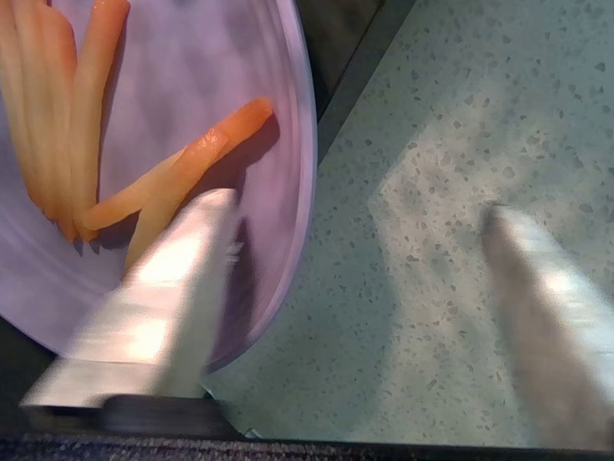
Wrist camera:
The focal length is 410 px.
**Question:** Is the distance from the camera to the speckled counter seen at (483, 96) greater than the distance to the plate seen at (176, 84)?
**Answer:** yes

**Question:** What is the range offset of the surface at (441, 350) behind the surface at (415, 50) in cm? A rough figure will do. Don't use digits.
**Answer:** four centimetres

**Question:** Which is closest to the camera between the surface at (387, 257) and the surface at (556, 121)?
**Answer:** the surface at (556, 121)

**Question:** How far is the surface at (465, 360) from me, looking through this camera in cm? A rough figure will do. Don't use digits.
**Answer:** twenty centimetres

**Question:** What distance is there between the speckled counter seen at (483, 96) and the plate seen at (176, 84) in cm? A rough figure will do. Don't use digits.
**Answer:** twelve centimetres

**Question:** I want the one farther from the camera, the surface at (413, 120) or the surface at (288, 376).
**Answer:** the surface at (288, 376)

